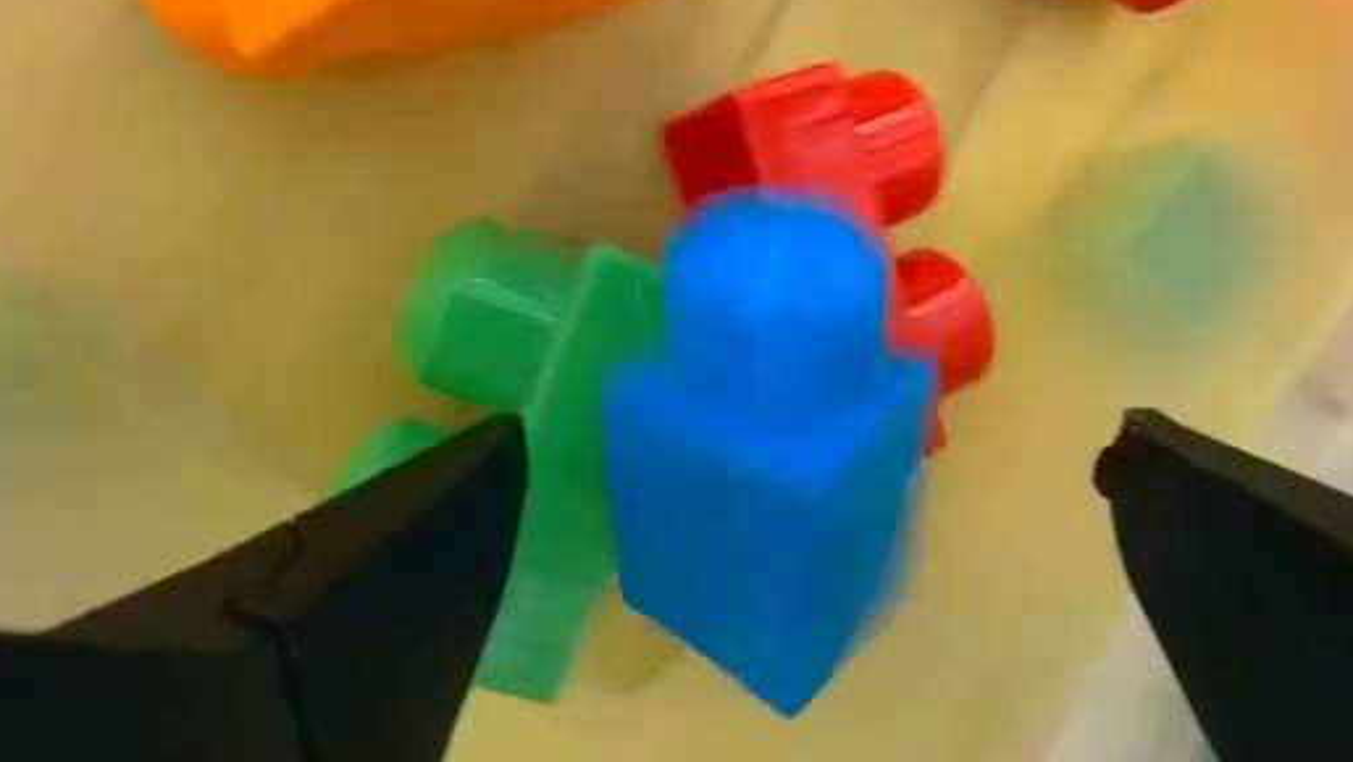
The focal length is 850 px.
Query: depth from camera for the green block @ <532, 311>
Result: Roughly 4.5 in.
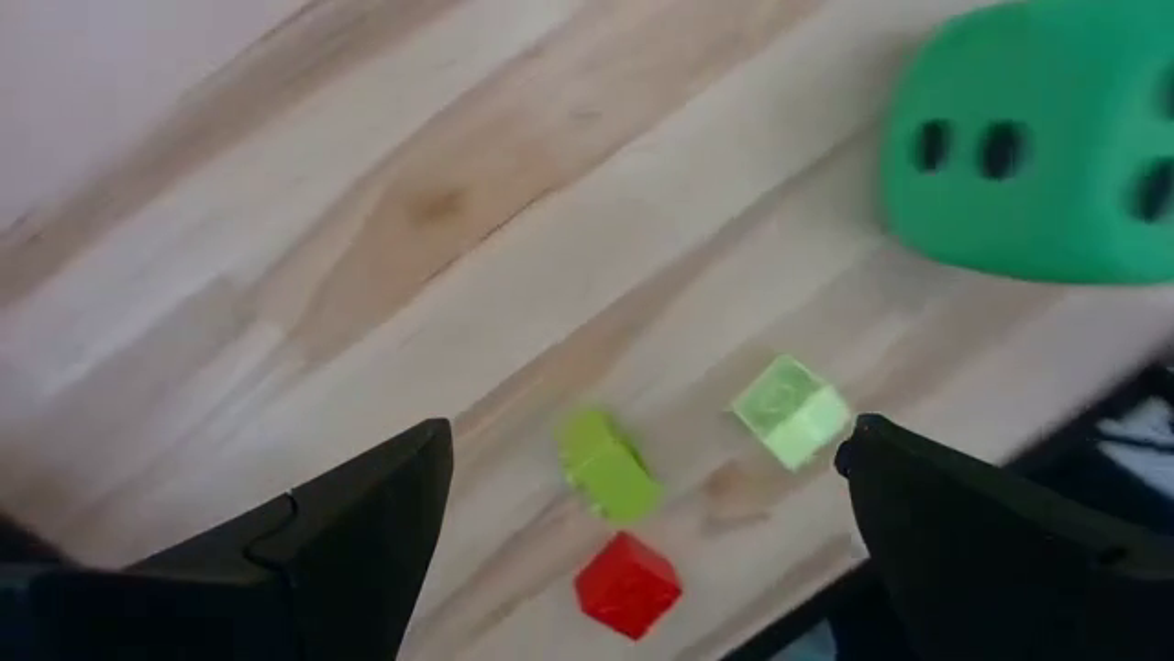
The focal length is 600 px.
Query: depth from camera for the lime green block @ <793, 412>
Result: Roughly 8.6 in.
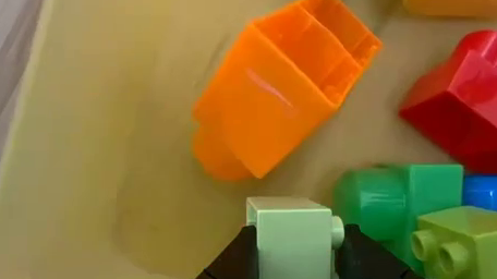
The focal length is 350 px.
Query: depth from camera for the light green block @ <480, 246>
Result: Roughly 3.5 in.
